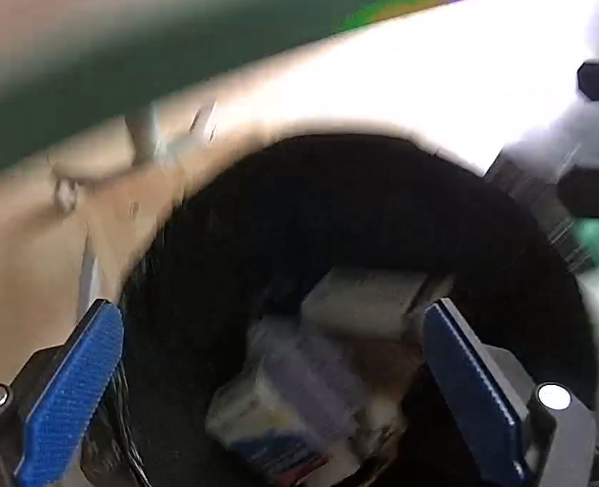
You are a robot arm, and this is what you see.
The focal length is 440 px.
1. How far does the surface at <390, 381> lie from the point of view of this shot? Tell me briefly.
About 29.7 cm.
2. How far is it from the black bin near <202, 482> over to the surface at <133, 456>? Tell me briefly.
That's roughly 6.5 cm.
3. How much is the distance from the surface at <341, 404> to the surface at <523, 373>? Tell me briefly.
Roughly 23.1 cm.
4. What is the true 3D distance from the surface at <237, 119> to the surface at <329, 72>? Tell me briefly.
I get 33.0 cm.
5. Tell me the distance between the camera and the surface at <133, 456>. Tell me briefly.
The depth is 15.3 cm.
